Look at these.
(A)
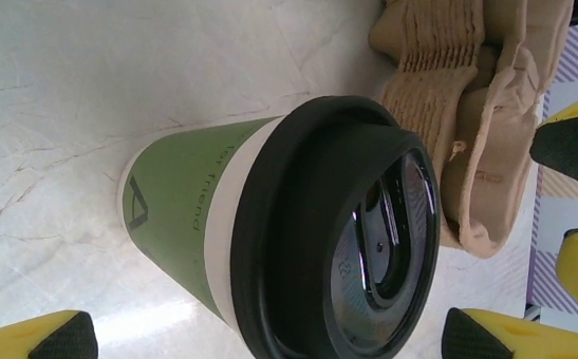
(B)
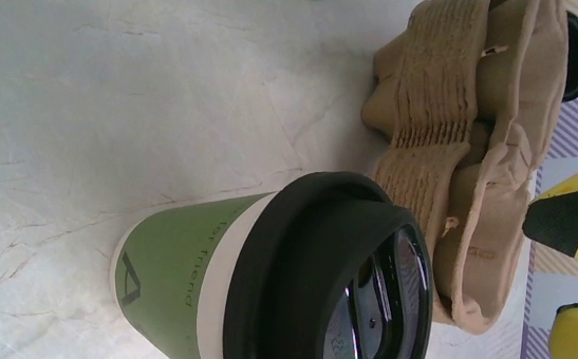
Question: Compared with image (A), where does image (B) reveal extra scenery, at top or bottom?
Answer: top

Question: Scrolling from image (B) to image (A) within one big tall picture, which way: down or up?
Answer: down

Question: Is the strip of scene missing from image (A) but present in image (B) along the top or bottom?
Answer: top

